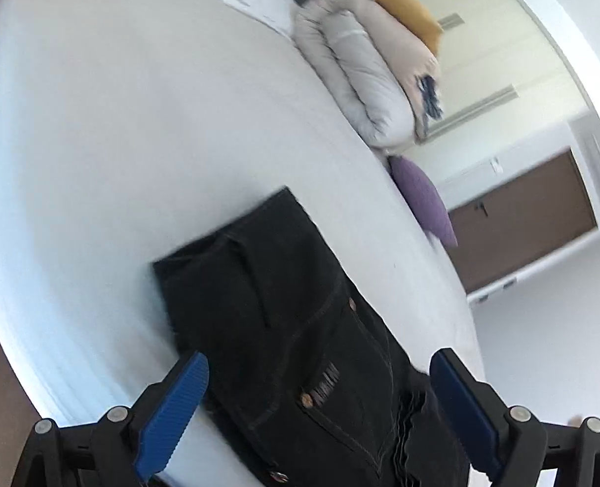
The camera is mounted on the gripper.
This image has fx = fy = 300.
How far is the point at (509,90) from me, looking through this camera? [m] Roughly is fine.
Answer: 1.6
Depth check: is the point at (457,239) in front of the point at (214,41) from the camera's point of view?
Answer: no
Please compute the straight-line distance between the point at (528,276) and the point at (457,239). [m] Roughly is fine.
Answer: 0.8
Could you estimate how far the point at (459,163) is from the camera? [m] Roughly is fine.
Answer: 2.0
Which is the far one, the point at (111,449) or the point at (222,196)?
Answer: point at (222,196)
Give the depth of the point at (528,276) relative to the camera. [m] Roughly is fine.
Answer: 2.2
